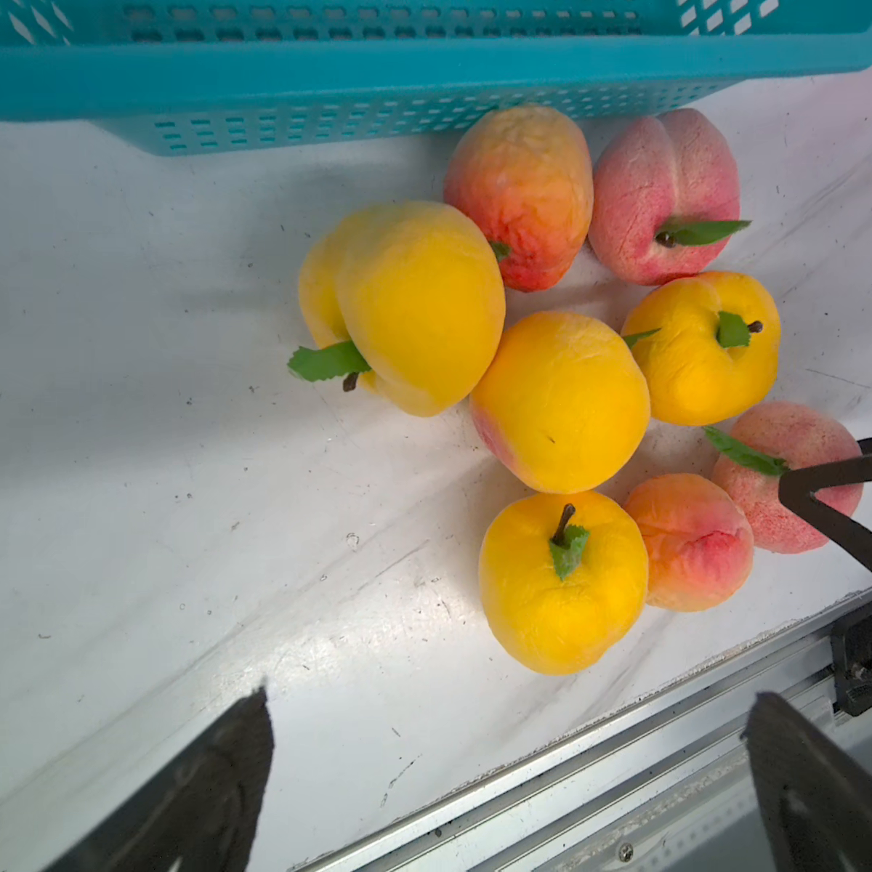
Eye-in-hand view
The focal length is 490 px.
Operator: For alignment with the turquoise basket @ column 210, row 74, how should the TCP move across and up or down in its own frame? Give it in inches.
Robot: Move the gripper 2.6 in left and 4.2 in up.
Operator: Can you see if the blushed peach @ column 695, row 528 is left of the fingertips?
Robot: no
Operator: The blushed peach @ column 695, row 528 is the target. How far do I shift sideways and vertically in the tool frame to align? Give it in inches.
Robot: The sideways and vertical offset from the gripper's axis to the blushed peach @ column 695, row 528 is 3.8 in right and 2.1 in down.
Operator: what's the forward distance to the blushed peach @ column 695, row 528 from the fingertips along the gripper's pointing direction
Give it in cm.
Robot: Estimated 12.7 cm.
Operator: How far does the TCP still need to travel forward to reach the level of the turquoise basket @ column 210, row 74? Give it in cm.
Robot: 7.7 cm more.
